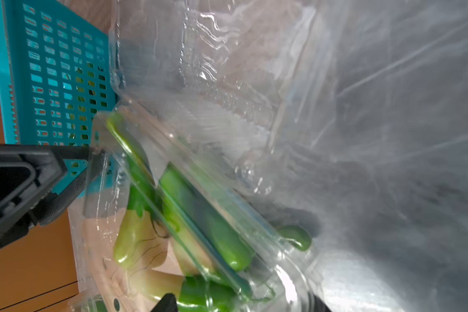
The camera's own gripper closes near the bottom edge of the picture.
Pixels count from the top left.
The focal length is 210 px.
* **sideways offset of the teal basket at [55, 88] from fingertips:** Left 213 millimeters
* **forward distance from the jaw tips along the approach axis to the teal basket:** 196 millimeters
